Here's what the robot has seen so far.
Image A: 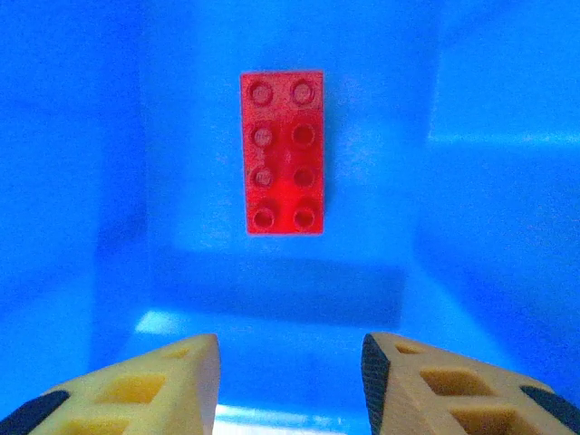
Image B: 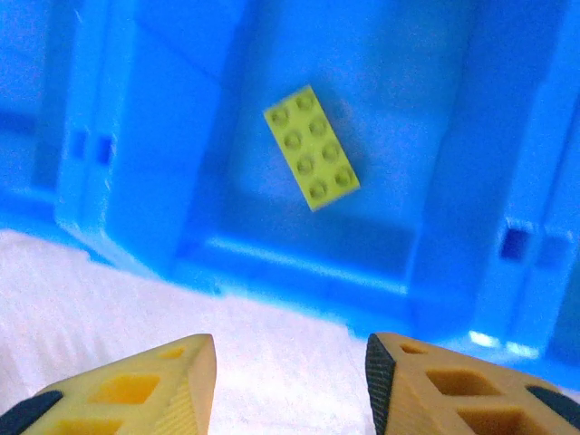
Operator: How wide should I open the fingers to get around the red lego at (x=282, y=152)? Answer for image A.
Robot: 32mm
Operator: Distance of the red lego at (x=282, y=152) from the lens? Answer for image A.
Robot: 142mm
